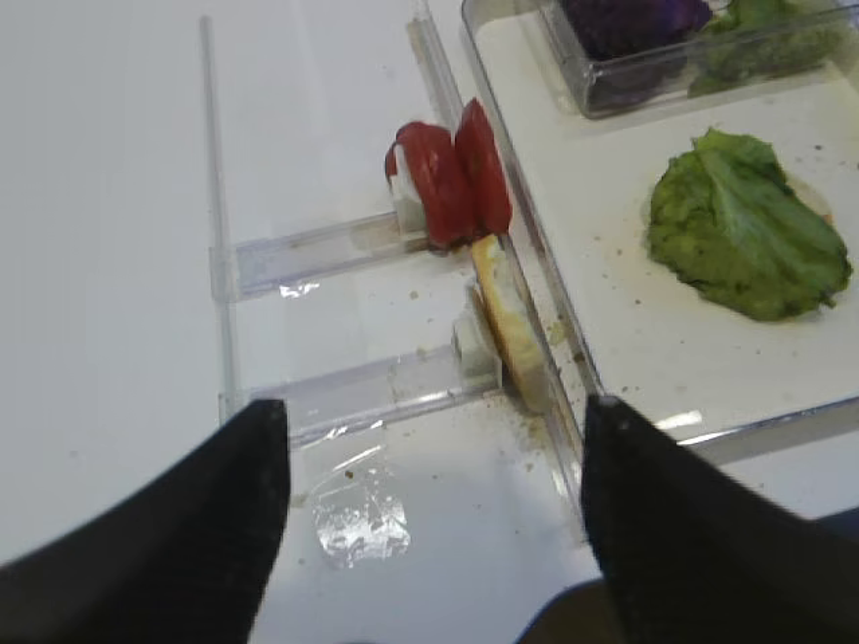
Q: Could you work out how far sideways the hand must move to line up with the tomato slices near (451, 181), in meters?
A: 0.013 right
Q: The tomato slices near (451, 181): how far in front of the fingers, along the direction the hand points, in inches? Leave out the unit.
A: 10.4
